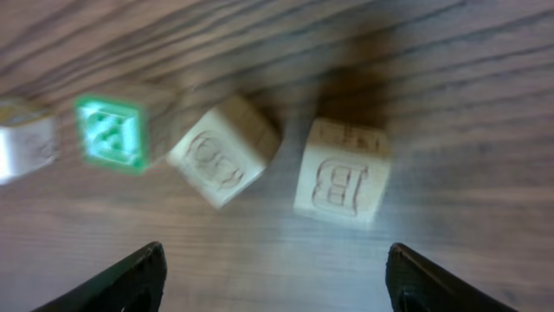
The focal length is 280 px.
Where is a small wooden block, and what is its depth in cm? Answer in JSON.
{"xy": [28, 121], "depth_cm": 14.5}
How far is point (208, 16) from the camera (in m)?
0.12
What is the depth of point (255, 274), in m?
0.17
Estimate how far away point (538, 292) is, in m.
0.13
